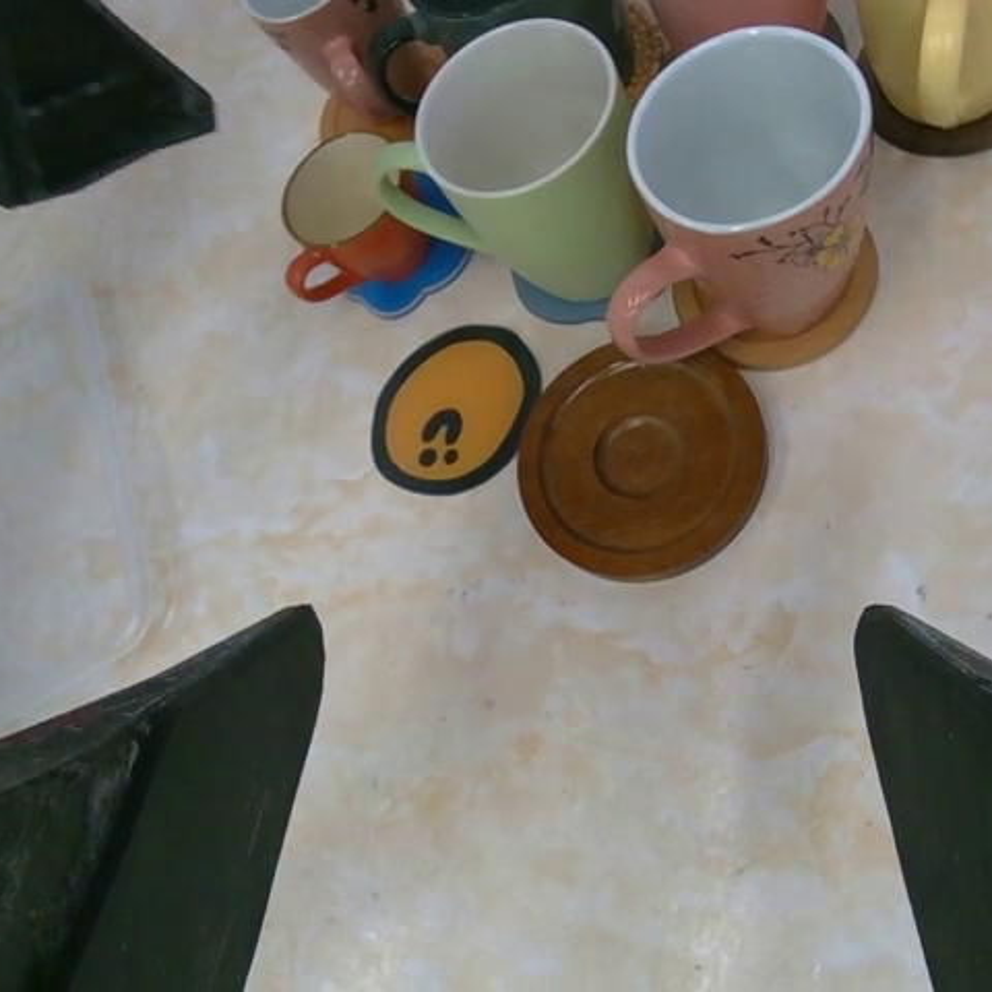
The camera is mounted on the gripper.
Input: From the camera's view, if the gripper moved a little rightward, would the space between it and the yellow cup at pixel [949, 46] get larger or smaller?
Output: Smaller.
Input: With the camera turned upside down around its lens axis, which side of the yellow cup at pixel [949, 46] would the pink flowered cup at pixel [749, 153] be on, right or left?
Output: Right.
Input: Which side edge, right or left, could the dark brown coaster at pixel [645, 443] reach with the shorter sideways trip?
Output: Right.
